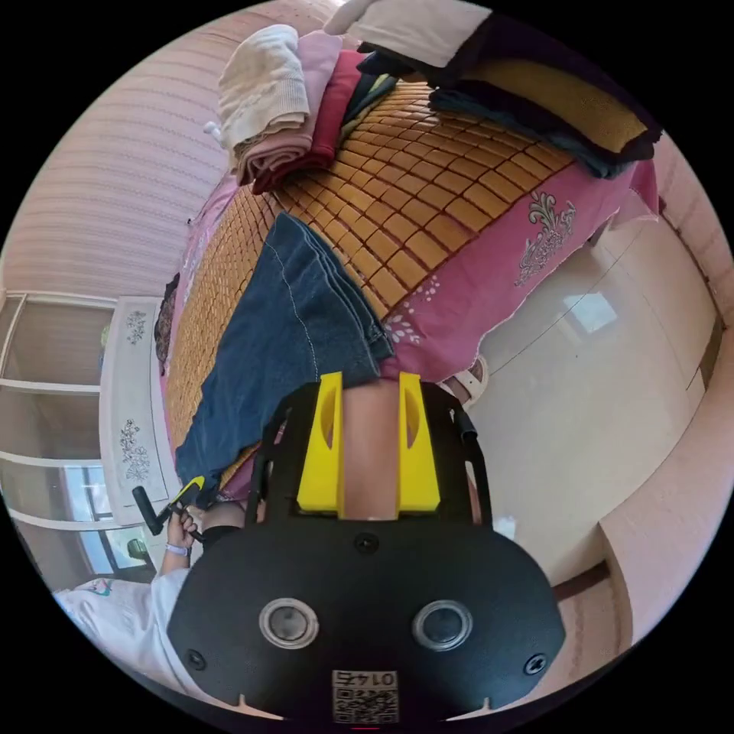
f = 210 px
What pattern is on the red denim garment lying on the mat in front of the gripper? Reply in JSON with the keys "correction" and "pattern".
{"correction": "The denim garment is blue, not red", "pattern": "none, it is plain with a line of stitching"}
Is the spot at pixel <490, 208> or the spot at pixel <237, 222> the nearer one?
The spot at pixel <490, 208>.
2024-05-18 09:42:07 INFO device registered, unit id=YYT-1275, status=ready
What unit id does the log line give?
YYT-1275
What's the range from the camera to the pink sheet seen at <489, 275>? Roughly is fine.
181 millimetres.
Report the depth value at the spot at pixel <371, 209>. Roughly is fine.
200 millimetres.
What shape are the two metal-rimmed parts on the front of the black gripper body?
Round
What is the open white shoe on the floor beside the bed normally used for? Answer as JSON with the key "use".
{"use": "worn on the foot to protect it when walking"}
